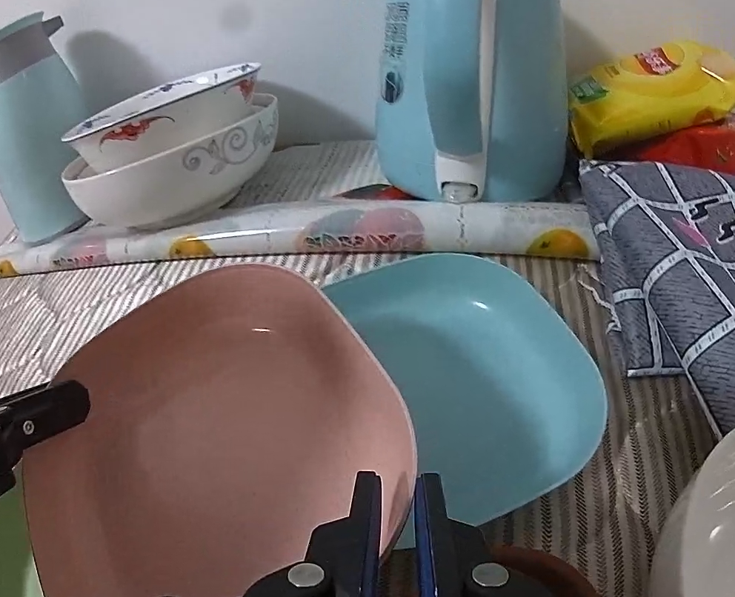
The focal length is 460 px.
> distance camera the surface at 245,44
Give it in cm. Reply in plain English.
Somewhere near 39.1 cm.
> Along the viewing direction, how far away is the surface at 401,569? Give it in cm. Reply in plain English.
The camera is 15.4 cm from the surface at 401,569.
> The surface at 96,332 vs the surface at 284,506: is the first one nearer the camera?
no
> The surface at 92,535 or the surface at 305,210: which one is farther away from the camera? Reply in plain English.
I think the surface at 305,210.
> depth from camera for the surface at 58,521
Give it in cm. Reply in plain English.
That's 13.3 cm.
